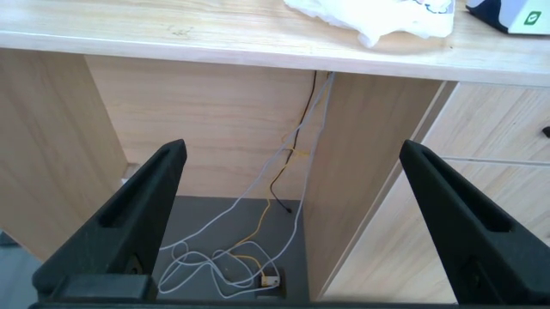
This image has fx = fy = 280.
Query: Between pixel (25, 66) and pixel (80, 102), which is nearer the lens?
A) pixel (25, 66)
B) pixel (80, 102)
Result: A)
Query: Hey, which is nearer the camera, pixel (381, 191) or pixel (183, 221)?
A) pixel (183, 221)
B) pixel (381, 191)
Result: B)
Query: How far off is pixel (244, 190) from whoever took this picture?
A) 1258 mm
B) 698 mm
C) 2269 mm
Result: A)
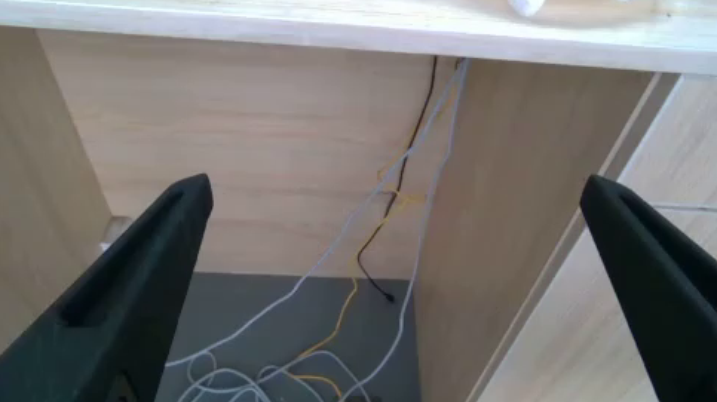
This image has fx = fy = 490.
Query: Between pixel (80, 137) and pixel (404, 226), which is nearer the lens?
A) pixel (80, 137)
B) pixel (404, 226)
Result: A)
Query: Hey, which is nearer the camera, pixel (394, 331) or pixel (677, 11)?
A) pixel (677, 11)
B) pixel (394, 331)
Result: A)
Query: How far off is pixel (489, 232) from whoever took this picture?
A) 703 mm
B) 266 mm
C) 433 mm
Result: A)
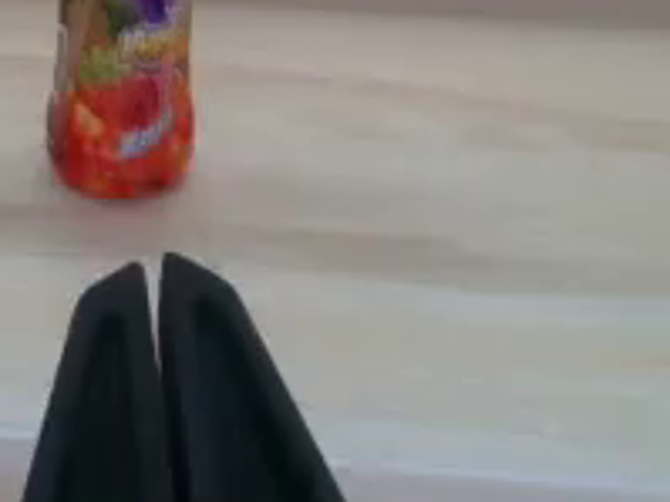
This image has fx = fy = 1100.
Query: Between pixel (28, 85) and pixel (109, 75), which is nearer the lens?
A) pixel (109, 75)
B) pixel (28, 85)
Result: A)
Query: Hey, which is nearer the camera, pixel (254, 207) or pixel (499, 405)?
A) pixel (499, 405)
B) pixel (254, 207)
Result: A)
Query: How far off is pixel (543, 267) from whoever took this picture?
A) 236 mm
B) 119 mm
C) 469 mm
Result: C)
